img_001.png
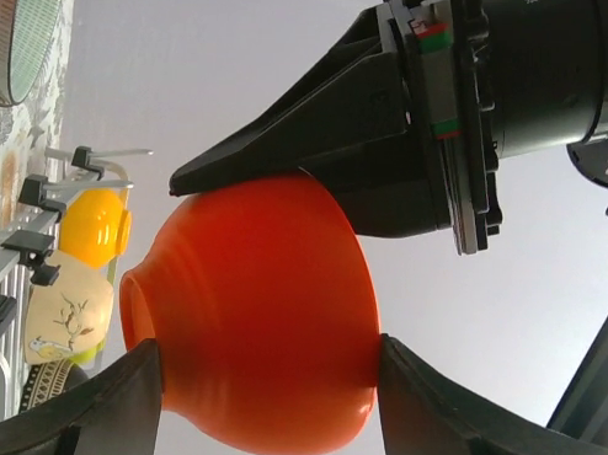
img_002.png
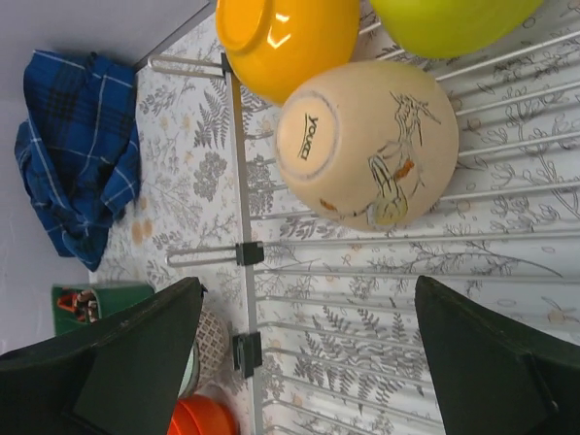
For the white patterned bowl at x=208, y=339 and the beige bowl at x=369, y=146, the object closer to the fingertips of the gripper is the beige bowl.
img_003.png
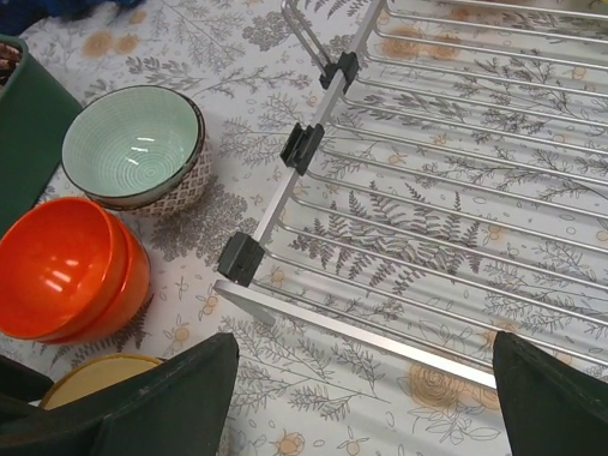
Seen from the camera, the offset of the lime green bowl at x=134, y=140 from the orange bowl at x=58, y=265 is 50 mm right, 108 mm up and 24 mm forward.
